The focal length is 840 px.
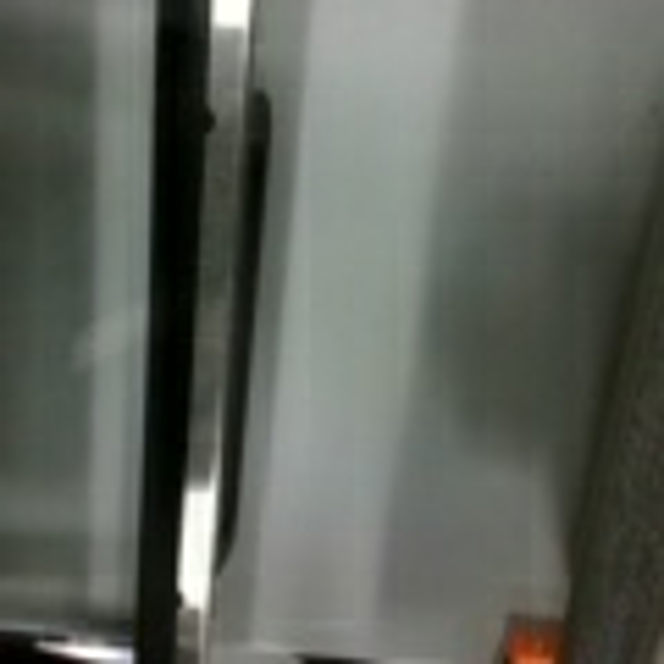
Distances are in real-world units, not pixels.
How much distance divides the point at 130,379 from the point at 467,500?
0.152m

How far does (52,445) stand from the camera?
347 millimetres

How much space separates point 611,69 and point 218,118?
0.143 m

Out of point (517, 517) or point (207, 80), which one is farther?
point (517, 517)

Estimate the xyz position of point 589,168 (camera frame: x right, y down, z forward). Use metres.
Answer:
(0.085, -0.070, 0.314)

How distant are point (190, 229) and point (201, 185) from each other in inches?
0.60

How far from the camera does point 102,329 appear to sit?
32.4 cm

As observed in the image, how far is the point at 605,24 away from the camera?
29.7cm

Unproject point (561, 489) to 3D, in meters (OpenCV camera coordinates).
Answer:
(0.086, 0.058, 0.359)

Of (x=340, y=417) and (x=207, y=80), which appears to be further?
(x=340, y=417)

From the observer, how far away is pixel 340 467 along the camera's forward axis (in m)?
0.361

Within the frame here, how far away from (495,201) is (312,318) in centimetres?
8.5

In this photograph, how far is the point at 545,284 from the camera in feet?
1.079

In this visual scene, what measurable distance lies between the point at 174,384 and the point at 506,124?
153mm

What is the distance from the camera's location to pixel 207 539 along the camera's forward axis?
1.019ft

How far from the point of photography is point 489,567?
375 millimetres

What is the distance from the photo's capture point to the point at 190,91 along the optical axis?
0.257 metres

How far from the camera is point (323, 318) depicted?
1.105 feet

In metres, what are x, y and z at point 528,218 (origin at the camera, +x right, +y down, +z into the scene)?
(0.064, -0.052, 0.320)

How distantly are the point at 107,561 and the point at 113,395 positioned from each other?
0.080 meters
